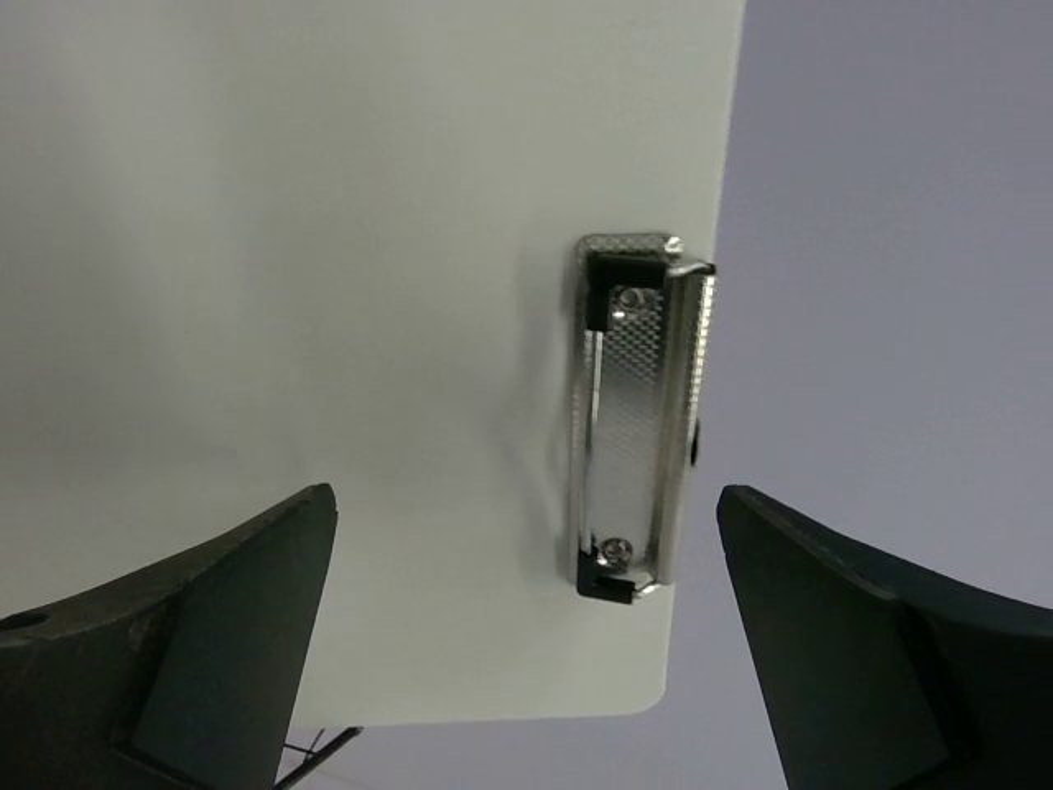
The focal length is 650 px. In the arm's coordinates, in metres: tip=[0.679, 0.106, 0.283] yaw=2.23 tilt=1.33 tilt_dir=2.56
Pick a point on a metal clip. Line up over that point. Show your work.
Metal clip: pixel (644, 410)
Going straight down, the gripper lands at: (381, 478)
Error right in the picture ≈ 0.020 m
Error up in the picture ≈ 0.016 m
Picture right, in the arm's axes = (cos(yaw), sin(yaw)) = (cos(2.23), sin(2.23)) = (-0.612, 0.790)
Picture up, in the arm's axes = (-sin(yaw), cos(yaw)) = (-0.790, -0.612)
Move = error right × picture right + error up × picture up = 0.020 × (-0.612, 0.790) + 0.016 × (-0.790, -0.612) = (-0.025, 0.006) m
New position = tip + move = (0.679, 0.106) + (-0.025, 0.006) = (0.654, 0.112) m
Length of the move = √((-0.025)² + 0.006²) = 0.026 m
Lined up before the move (within 0.02 m)? 0.026 ≥ 0.02, so no
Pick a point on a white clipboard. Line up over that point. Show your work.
White clipboard: pixel (329, 247)
Going straight down, the gripper lands at: (381, 478)
Error right in the picture ≈ 0.000 m
Error up in the picture ≈ 0.057 m
Picture right, in the arm's axes = (cos(yaw), sin(yaw)) = (cos(2.23), sin(2.23)) = (-0.612, 0.790)
Picture up, in the arm's axes = (-sin(yaw), cos(yaw)) = (-0.790, -0.612)
Move = error right × picture right + error up × picture up = 0.000 × (-0.612, 0.790) + 0.057 × (-0.790, -0.612) = (-0.045, -0.035) m
New position = tip + move = (0.679, 0.106) + (-0.045, -0.035) = (0.634, 0.071) m
Length of the move = √((-0.045)² + (-0.035)²) = 0.057 m
Lined up before the move (within 0.02 m)? 0.057 ≥ 0.02, so no
